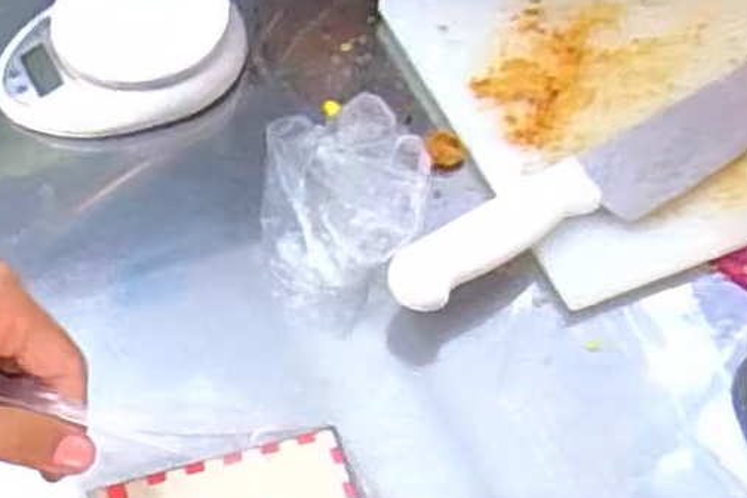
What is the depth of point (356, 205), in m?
0.525
